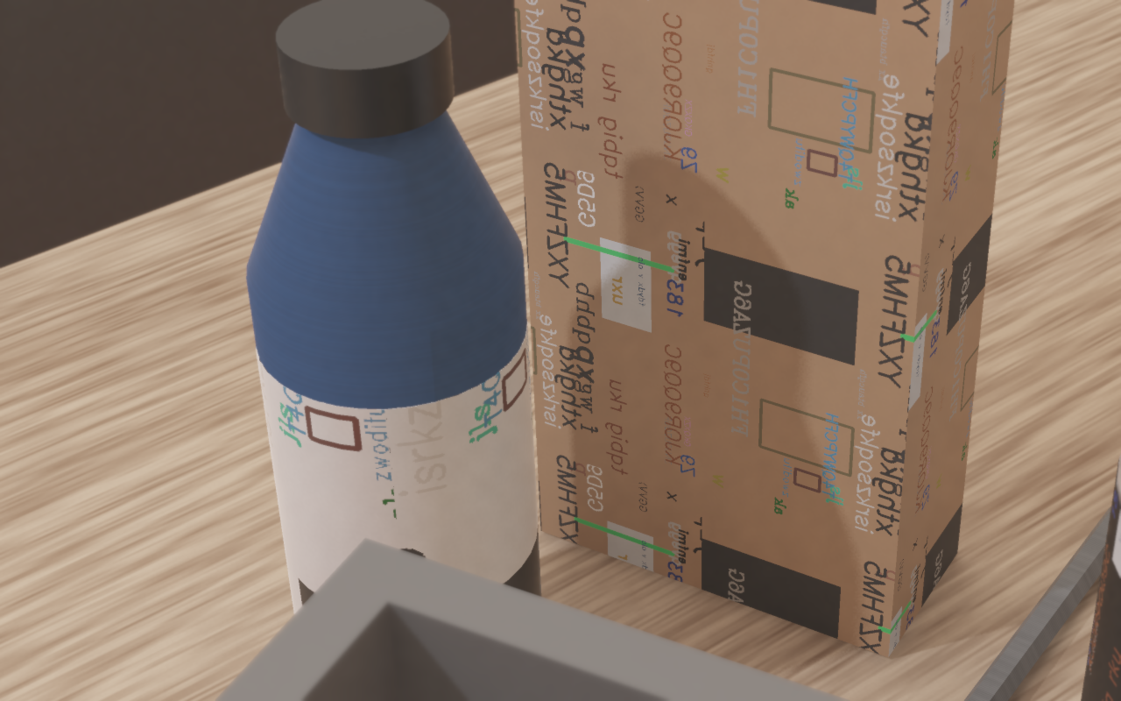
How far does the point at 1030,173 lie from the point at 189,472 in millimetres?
268

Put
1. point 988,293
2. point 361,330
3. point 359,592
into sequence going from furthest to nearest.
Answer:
point 988,293
point 361,330
point 359,592

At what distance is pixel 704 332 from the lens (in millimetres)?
417

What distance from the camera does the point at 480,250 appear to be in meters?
0.361

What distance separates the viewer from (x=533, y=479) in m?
0.402

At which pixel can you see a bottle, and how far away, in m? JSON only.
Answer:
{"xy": [390, 310], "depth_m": 0.354}

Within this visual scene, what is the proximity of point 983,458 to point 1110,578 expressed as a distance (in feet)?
0.633

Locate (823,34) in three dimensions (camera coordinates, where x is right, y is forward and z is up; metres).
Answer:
(0.047, 0.365, 0.057)

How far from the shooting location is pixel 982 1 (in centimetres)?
36.9

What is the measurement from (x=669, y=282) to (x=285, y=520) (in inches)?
3.60

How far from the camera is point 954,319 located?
0.410m

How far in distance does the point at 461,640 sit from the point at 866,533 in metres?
0.232

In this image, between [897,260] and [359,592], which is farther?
[897,260]

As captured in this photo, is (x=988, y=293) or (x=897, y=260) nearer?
(x=897, y=260)

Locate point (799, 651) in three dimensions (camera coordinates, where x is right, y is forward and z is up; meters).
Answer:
(0.052, 0.441, -0.065)

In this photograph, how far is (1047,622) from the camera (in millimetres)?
436

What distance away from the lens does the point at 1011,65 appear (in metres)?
0.664

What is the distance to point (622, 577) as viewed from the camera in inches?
18.22
